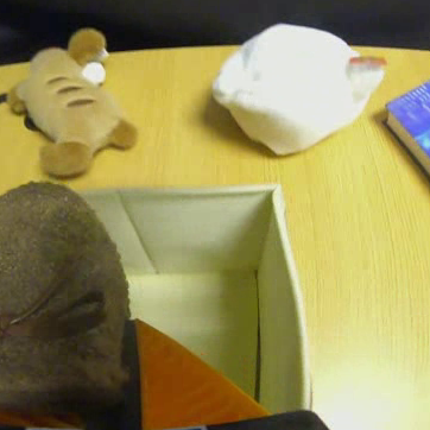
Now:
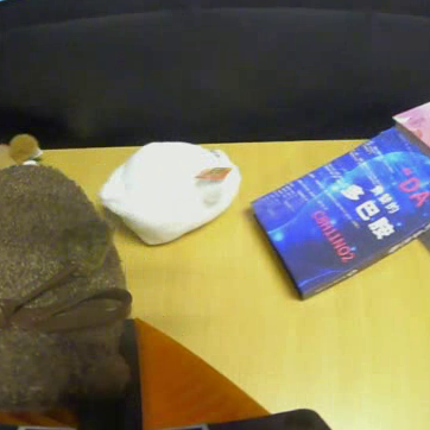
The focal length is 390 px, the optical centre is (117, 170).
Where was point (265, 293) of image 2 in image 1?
[417, 213]
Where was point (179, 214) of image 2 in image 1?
[321, 113]
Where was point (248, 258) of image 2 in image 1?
[392, 171]
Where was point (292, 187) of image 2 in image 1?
[426, 89]
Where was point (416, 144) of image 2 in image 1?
out of view
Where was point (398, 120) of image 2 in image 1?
out of view
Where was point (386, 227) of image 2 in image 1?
out of view
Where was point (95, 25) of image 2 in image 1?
out of view
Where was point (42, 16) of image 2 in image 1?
out of view
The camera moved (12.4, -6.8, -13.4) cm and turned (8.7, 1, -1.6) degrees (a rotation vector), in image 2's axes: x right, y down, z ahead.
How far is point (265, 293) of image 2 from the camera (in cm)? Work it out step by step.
Match in image 1: (417, 213)
Lens distortion: too large to triangulate
Depth by eye ~ 44.3 cm
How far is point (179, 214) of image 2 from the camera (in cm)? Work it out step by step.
Match in image 1: (321, 113)
Lens distortion: too large to triangulate
Depth by eye ~ 48.8 cm
